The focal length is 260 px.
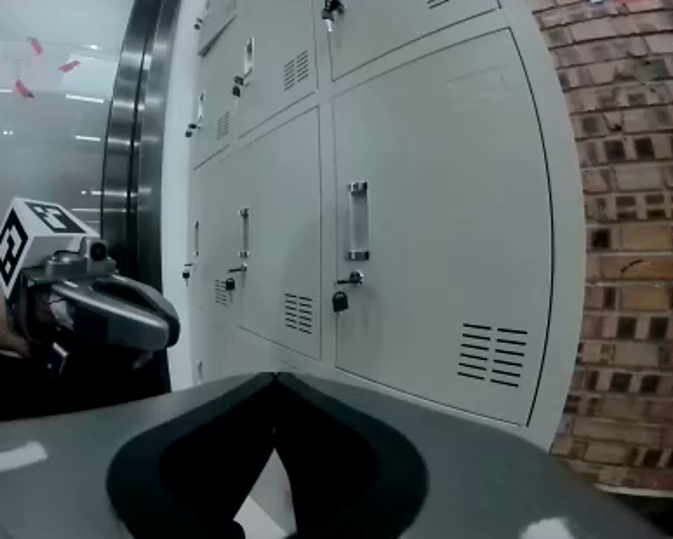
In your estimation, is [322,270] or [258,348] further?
[258,348]

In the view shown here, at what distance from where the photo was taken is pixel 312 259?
426 mm

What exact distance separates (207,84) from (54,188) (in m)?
0.67

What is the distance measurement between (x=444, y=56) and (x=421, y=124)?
0.10 m

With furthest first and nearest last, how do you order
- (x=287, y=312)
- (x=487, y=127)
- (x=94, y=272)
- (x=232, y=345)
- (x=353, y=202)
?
(x=232, y=345)
(x=287, y=312)
(x=353, y=202)
(x=487, y=127)
(x=94, y=272)

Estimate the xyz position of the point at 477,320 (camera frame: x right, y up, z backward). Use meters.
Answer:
(0.156, -0.056, -0.282)

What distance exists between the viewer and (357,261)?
0.37m

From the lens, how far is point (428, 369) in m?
0.32

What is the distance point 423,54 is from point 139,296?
0.43 meters

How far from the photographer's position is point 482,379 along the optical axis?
27.8 cm

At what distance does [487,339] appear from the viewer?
275 millimetres

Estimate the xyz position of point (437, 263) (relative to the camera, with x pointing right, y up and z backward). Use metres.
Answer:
(0.118, 0.007, -0.307)

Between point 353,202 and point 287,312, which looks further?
point 287,312

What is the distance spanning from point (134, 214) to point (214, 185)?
40.2 cm

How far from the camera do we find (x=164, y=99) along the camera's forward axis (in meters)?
0.68

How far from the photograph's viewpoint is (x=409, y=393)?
0.33 meters

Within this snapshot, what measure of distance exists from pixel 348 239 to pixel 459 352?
20.5 centimetres

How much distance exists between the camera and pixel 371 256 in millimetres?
360

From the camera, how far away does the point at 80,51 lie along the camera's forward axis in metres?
0.53

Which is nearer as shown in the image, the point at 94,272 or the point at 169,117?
the point at 94,272

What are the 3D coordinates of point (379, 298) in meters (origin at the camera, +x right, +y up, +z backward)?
(0.058, -0.038, -0.355)

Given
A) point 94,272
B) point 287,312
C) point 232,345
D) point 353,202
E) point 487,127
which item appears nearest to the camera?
point 94,272

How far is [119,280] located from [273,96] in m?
0.47
